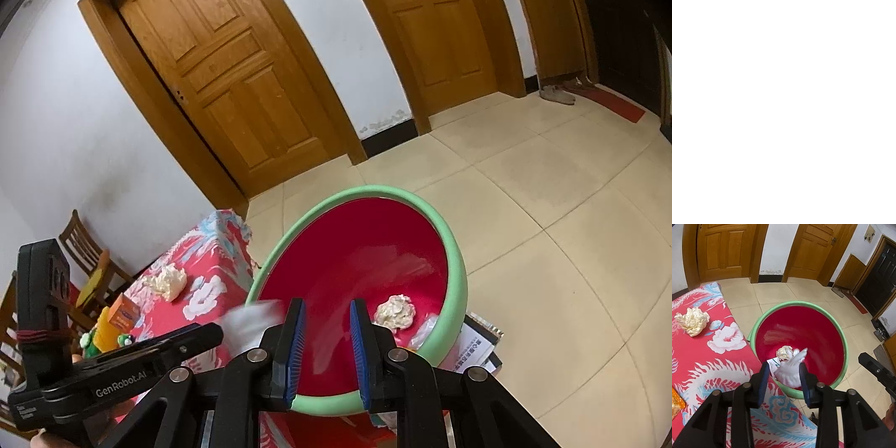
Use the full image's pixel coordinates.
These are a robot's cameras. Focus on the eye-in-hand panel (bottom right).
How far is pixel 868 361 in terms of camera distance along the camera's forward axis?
113mm

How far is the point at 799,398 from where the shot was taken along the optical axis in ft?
0.522

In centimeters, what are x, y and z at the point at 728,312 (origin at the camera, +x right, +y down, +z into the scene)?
(-11.5, -4.9, 19.3)

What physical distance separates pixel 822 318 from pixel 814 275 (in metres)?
1.888

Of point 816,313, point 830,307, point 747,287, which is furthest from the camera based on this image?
point 830,307

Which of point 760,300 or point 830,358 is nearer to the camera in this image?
point 830,358

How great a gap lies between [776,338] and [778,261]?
1.230 metres

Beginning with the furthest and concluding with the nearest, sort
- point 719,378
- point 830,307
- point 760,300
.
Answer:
point 830,307 > point 760,300 > point 719,378

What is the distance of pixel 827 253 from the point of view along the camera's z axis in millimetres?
1346

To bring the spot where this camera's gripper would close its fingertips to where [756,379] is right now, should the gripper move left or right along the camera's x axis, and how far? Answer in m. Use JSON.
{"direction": "left", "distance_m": 0.026}

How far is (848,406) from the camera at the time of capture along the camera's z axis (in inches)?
2.05

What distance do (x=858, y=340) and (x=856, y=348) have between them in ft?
0.579

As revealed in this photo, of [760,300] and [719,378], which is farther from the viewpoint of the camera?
[760,300]

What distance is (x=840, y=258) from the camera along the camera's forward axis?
1.261 metres

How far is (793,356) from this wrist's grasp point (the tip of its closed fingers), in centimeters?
31.6

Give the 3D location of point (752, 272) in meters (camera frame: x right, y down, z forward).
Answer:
(-0.413, -0.817, 1.148)

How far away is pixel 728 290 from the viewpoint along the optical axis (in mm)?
1096

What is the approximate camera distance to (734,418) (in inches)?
1.69

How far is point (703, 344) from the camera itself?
0.468 feet

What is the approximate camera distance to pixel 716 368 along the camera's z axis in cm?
12.9

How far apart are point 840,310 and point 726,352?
161.6 cm

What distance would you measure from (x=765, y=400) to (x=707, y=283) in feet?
5.550

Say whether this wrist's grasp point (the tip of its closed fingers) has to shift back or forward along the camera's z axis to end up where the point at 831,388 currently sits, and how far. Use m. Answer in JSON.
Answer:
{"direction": "back", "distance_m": 0.060}

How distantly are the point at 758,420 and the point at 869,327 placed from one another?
2.083 m

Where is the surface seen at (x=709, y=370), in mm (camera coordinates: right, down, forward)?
(-112, 50, 123)

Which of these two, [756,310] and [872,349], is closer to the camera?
[756,310]

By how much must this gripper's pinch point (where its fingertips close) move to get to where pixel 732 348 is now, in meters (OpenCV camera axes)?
(-0.083, -0.018, 0.023)
